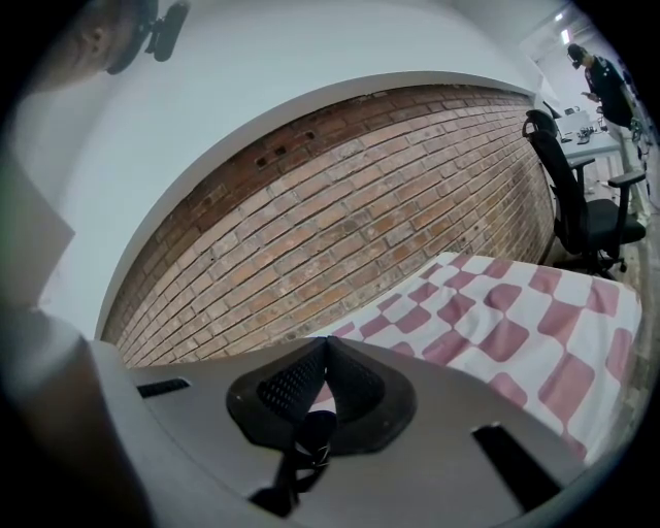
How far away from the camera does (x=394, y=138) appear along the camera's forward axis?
0.475m

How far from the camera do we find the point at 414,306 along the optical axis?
0.381 meters

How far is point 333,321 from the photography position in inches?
21.37

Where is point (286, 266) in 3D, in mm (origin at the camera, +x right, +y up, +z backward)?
(-150, -16, -508)

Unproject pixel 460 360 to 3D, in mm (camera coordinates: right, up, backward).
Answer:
(214, -163, -189)

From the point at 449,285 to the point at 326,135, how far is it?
0.615 meters

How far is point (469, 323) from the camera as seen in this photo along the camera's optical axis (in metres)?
0.233

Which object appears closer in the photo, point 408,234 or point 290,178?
point 290,178

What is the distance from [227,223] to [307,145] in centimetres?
38.4

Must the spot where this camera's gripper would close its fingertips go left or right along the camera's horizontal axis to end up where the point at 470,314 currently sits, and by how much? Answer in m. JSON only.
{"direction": "right", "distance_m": 0.292}

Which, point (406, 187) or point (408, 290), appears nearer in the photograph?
point (408, 290)

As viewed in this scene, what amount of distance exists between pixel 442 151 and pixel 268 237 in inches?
30.62

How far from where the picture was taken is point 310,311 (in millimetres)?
533

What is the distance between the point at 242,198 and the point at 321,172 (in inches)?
10.98

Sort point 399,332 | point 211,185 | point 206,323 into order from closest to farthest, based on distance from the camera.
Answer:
point 399,332
point 211,185
point 206,323

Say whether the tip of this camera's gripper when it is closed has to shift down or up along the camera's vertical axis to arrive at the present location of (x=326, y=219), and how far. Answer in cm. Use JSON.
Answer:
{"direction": "up", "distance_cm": 19.2}

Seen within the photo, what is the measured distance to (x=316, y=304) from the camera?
53.1 centimetres

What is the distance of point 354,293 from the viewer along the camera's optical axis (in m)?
0.535

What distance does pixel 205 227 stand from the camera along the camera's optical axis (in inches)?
18.50

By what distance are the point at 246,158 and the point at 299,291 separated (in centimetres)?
50.5

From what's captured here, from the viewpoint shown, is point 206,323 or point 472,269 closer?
point 472,269

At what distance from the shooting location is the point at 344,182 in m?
0.487

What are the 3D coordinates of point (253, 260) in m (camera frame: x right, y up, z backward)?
(-0.265, 0.005, -0.498)

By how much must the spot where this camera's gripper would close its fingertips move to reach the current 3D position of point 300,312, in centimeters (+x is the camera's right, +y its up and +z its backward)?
(-10.1, -12.8, -42.5)

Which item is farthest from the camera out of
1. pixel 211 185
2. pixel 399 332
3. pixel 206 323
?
pixel 206 323

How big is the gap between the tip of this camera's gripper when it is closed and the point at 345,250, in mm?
422

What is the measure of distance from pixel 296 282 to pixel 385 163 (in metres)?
0.521
